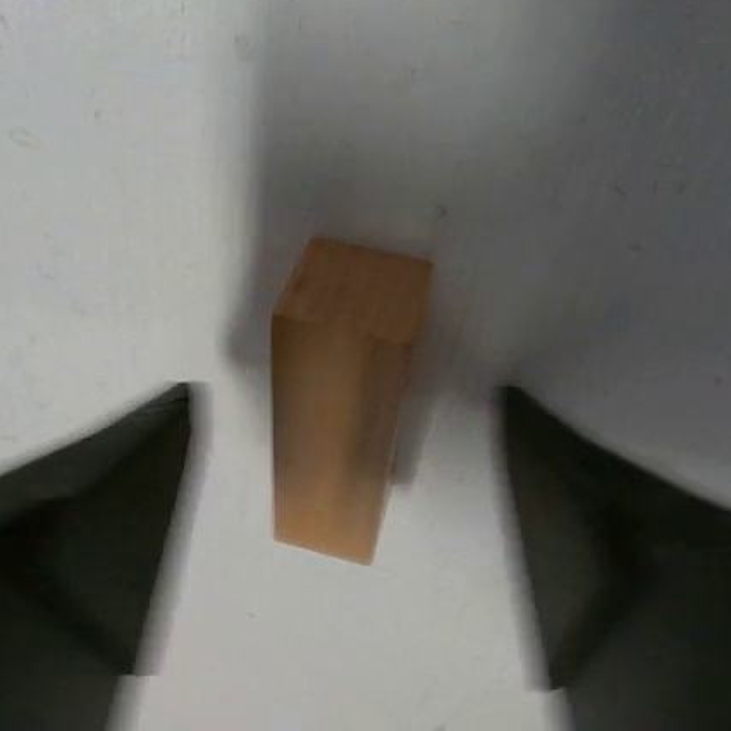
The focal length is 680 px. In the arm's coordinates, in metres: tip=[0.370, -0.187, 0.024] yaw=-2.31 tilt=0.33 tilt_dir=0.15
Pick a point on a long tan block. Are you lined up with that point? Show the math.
Long tan block: at (346, 422)
Where the gripper would land: (346, 400)
Error right in the picture ≈ 0.005 m
Error up in the picture ≈ 0.010 m (measured in the arm's xy plane; from this camera angle, the point appears below the landing spot)
Picture right, in the arm's axes = (cos(yaw), sin(yaw)) = (cos(-2.31), sin(-2.31)) = (-0.674, -0.739)
Picture up, in the arm's axes = (-sin(yaw), cos(yaw)) = (0.739, -0.674)
Move = error right * picture right + error up * picture up = 0.005 * (-0.674, -0.739) + 0.010 * (0.739, -0.674) = (0.004, -0.010) m
New position = tip + move = (0.370, -0.187) + (0.004, -0.010) = (0.374, -0.197) m
Distance to move = sqrt(0.004^2 + (-0.010)^2) = 0.011 m
Lined up (within 0.02 m)? 0.011 < 0.02, so yes
